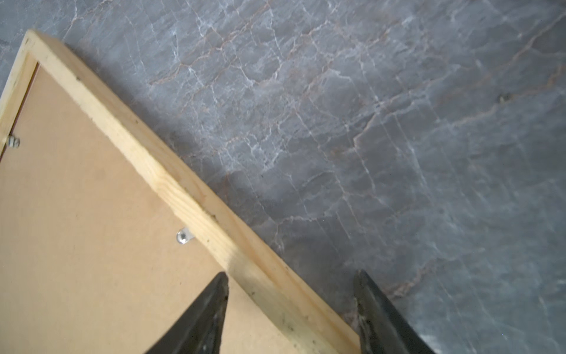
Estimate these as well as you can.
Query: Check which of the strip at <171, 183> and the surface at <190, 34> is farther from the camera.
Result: the surface at <190, 34>
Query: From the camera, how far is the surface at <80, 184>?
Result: 16.0 cm
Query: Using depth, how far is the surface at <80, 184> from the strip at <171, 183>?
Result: 11.5 cm
